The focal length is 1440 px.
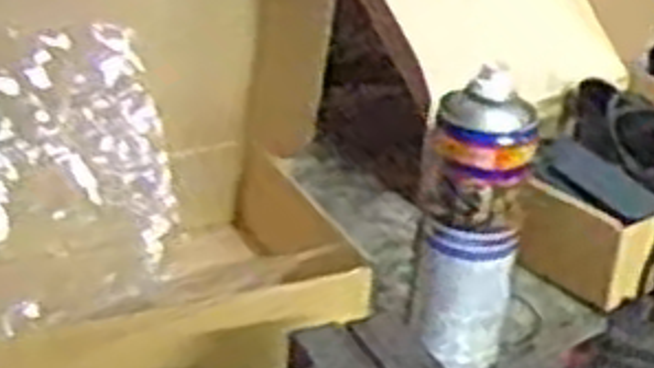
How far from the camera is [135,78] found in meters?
1.01

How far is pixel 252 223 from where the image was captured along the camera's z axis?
1.11 metres

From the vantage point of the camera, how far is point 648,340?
2.795 ft

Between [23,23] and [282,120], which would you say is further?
[282,120]

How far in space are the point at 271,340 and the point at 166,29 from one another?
0.782 ft

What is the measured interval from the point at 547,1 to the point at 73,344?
2.441ft

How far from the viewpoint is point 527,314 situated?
103.9 cm

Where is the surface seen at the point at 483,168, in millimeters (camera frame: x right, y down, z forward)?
(95, -9, 876)

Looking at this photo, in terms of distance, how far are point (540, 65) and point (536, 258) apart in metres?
0.48

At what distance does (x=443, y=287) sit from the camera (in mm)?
908

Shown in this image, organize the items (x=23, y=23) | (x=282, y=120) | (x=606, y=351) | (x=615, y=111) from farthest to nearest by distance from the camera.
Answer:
(x=615, y=111)
(x=282, y=120)
(x=23, y=23)
(x=606, y=351)

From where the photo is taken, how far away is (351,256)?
93.9 cm

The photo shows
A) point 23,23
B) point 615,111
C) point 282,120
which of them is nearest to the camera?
point 23,23

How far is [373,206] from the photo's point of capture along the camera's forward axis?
1.18 meters

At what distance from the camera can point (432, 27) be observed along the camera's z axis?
1.44 meters

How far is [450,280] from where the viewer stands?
2.973 ft

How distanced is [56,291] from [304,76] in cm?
23.5

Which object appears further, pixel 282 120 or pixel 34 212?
pixel 282 120

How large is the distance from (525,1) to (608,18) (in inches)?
4.28

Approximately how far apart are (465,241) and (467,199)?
1.10 inches

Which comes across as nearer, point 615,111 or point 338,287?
point 338,287

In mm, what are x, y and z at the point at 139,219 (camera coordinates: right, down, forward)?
(-126, 24, 987)

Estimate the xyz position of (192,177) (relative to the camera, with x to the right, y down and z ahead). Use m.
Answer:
(-0.100, -0.005, 1.089)
